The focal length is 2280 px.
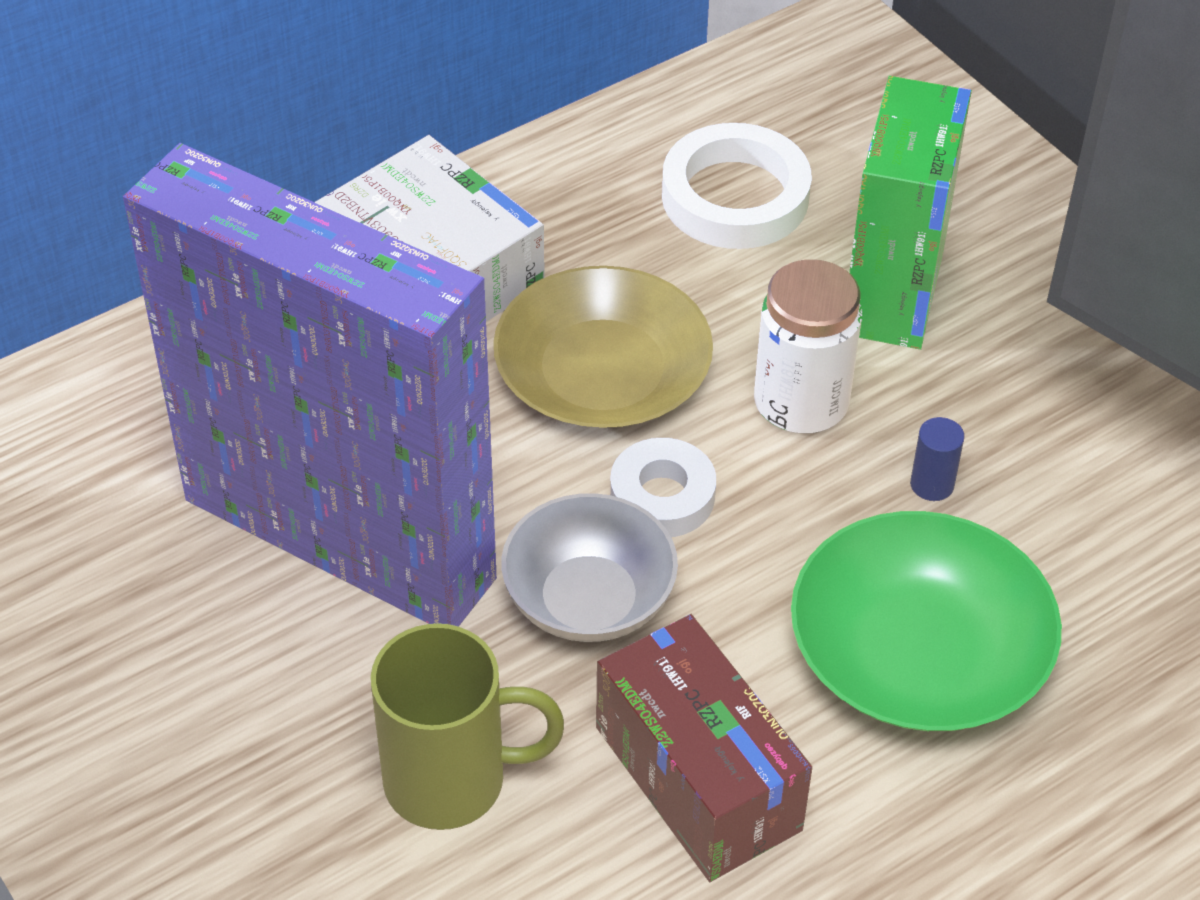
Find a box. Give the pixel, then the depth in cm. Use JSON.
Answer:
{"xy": [702, 747], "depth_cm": 129.9}

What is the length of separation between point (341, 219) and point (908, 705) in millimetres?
455

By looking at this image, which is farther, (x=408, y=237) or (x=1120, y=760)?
(x=408, y=237)

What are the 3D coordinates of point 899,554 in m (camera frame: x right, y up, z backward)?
(0.192, -0.067, -1.462)

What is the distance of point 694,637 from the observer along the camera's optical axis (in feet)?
4.422

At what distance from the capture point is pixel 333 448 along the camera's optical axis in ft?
4.450

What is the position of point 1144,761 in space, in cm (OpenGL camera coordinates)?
(32.9, -18.8, -138.1)

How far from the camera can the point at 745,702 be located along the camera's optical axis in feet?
4.327

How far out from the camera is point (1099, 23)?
1718mm

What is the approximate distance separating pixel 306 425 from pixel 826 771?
0.374m

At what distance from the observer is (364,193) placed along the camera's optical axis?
1.605 m

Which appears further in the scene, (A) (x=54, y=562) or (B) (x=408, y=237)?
(B) (x=408, y=237)

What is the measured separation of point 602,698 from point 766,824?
12.4 centimetres

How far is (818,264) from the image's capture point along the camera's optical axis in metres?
1.494

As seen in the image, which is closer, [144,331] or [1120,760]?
[1120,760]

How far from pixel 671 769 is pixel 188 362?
0.381 metres

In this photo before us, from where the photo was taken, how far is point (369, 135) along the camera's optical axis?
76.87 inches

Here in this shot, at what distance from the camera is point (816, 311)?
4.813ft
